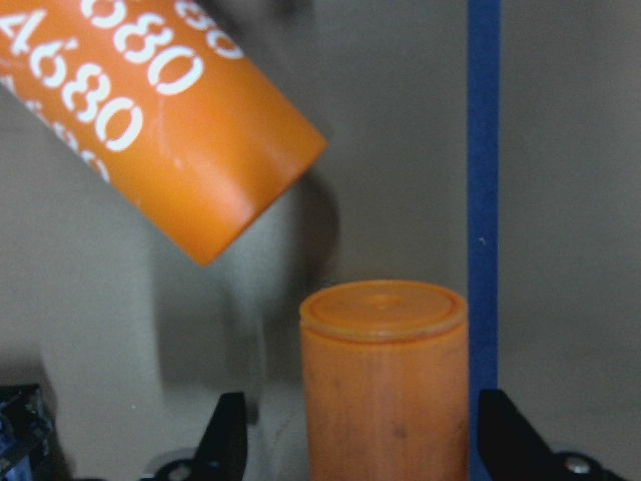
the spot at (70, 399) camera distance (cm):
15.3
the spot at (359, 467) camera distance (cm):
11.9
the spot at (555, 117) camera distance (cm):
14.5
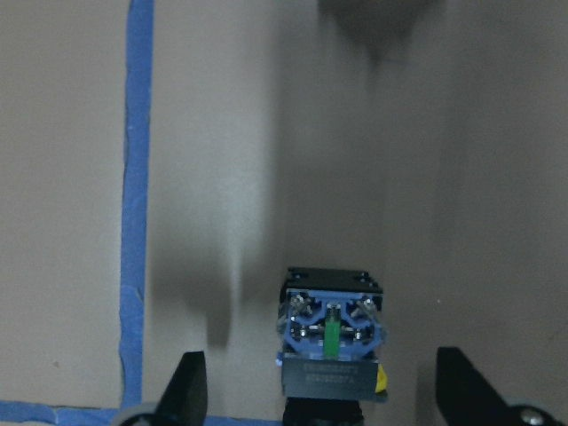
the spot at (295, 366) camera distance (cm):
13.8
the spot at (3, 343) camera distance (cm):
17.0
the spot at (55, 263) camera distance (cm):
16.5
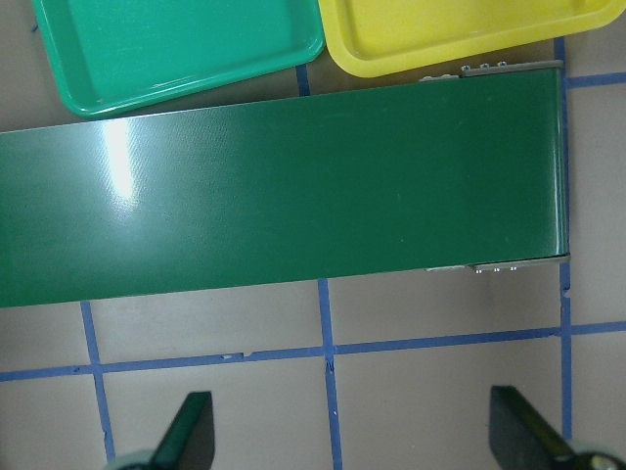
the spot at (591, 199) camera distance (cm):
43.4
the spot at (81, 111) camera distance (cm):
41.4
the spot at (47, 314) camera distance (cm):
47.3
